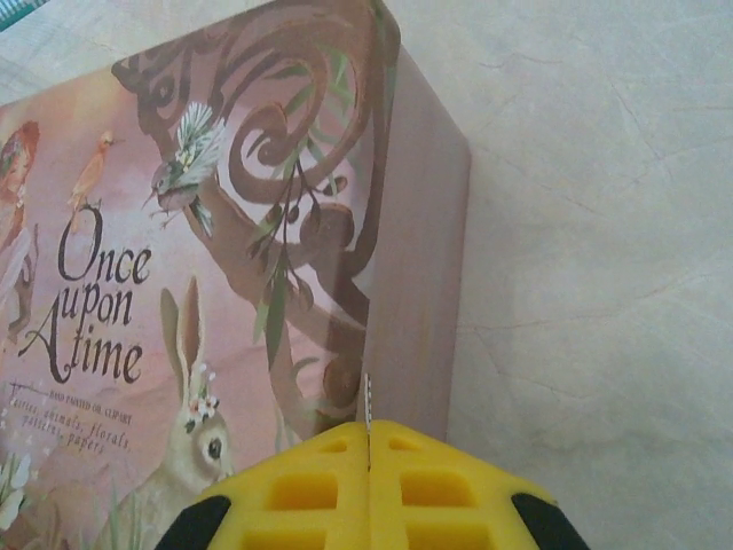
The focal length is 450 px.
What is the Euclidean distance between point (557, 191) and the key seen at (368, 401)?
10.7 cm
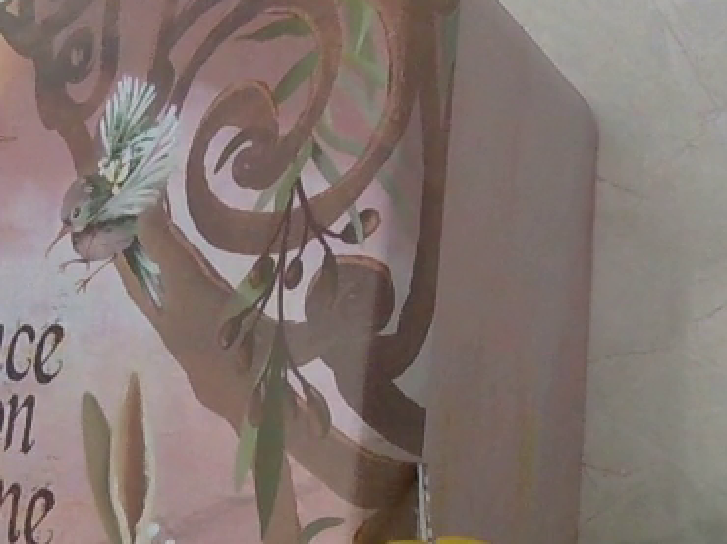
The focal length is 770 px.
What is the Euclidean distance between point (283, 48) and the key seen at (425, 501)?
6.8 cm
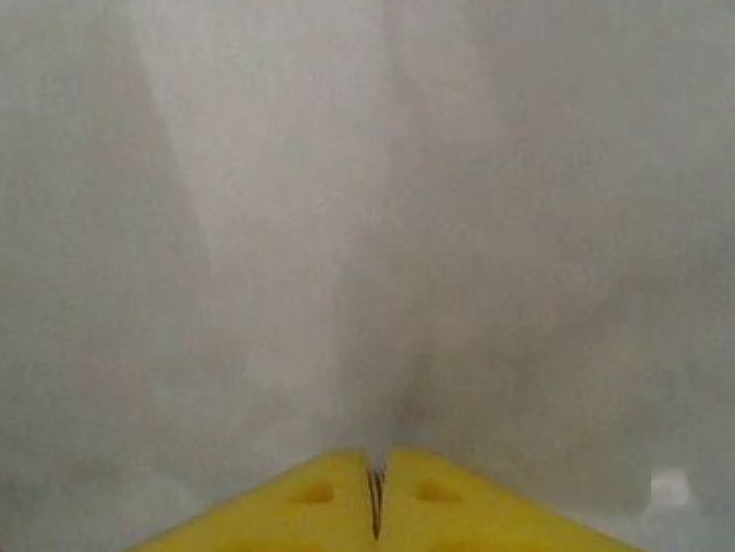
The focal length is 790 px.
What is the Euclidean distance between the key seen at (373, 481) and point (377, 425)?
1.4 cm
